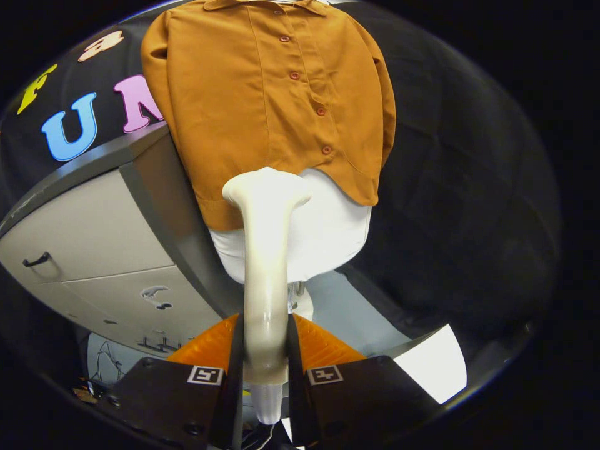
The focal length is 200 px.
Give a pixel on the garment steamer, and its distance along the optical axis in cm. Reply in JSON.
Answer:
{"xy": [265, 250], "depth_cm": 14.1}

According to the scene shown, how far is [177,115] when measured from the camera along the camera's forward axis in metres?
0.21

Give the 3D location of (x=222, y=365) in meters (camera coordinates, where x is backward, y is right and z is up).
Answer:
(-0.071, -0.034, -0.078)

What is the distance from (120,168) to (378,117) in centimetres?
41.8

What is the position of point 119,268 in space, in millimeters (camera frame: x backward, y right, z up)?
(-221, -280, -77)

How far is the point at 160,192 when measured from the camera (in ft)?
0.67

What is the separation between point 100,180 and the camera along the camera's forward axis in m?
0.13

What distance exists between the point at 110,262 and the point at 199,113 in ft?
0.96

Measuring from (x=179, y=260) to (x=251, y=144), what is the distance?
22.6cm

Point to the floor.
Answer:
[344,312]

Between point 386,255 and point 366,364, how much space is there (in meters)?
0.89

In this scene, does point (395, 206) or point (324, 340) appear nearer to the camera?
point (324, 340)

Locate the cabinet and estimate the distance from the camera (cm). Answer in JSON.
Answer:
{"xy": [94, 244], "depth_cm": 17.3}

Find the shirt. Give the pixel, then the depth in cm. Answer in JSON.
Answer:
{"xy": [263, 100], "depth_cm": 24.7}

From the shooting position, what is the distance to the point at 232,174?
293 millimetres

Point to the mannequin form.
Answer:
[329, 240]

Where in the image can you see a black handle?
(39, 261)

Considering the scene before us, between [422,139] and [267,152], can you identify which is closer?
[267,152]

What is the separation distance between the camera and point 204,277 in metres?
0.33

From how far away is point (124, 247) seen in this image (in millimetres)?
200

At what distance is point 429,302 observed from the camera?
2.266 feet

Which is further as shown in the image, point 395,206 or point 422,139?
point 395,206

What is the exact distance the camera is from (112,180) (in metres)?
0.14
